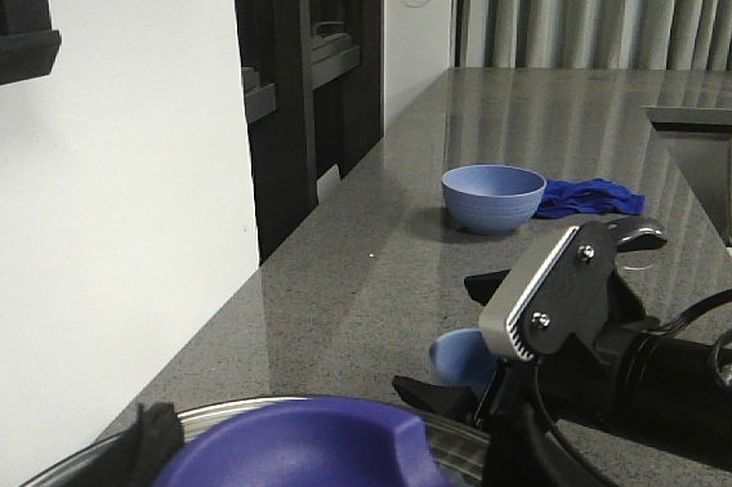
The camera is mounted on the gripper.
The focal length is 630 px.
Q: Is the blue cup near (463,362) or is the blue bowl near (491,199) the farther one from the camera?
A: the blue bowl
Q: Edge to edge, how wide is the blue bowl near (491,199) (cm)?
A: 12.6 cm
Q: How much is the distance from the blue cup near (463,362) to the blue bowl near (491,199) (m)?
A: 0.411 m
